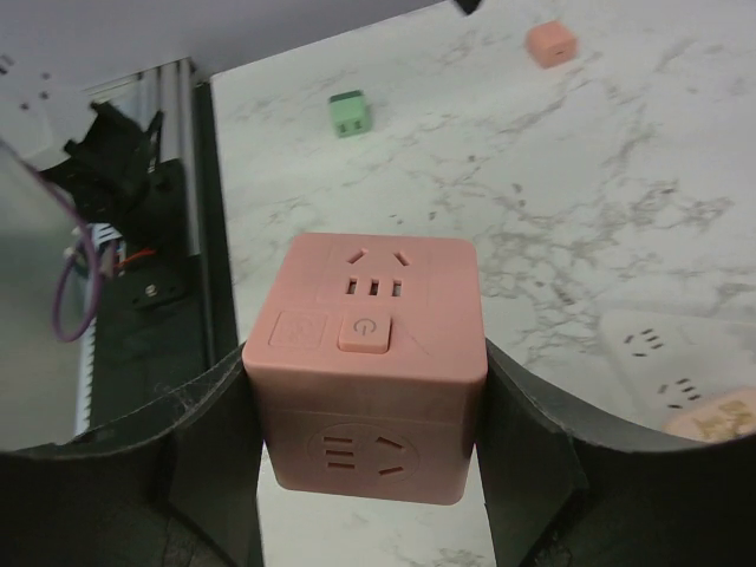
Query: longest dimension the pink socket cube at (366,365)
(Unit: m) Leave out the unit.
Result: 0.080
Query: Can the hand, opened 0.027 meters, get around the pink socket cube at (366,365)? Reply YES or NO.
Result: NO.
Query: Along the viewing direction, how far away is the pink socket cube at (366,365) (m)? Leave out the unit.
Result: 0.107
